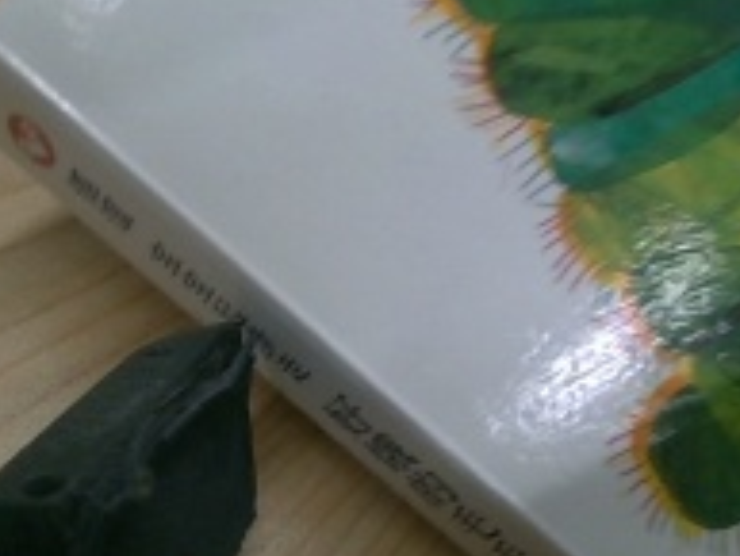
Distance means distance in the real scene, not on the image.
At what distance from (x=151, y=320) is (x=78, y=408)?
0.049 m

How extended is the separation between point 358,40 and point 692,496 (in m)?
0.063

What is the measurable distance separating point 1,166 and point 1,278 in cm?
1.9

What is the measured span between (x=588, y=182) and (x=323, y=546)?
5.8 cm

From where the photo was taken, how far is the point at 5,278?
0.393 ft

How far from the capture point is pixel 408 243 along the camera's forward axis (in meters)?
0.091

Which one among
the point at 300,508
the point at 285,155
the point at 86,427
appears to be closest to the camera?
the point at 86,427

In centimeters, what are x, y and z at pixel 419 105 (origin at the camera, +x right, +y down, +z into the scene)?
(0.6, -1.9, 9.3)

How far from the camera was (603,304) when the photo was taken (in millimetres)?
92

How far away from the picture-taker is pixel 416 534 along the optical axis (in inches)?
4.52

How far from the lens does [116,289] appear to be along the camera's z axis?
0.405ft

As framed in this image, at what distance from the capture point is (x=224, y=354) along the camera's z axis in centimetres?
8.4

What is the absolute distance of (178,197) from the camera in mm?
88

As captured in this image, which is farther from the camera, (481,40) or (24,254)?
(24,254)

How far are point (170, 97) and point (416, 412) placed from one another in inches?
1.62

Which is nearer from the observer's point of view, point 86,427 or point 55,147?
point 86,427

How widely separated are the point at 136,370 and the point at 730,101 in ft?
0.241

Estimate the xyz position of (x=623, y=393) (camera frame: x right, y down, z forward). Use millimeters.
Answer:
(28, 13, 90)

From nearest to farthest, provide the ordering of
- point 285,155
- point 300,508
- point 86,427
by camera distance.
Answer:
point 86,427
point 285,155
point 300,508

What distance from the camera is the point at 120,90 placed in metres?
0.089

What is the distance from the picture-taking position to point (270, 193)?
0.090m

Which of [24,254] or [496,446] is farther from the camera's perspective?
[24,254]

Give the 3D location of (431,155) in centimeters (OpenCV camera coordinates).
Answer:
(0.7, -1.3, 9.3)
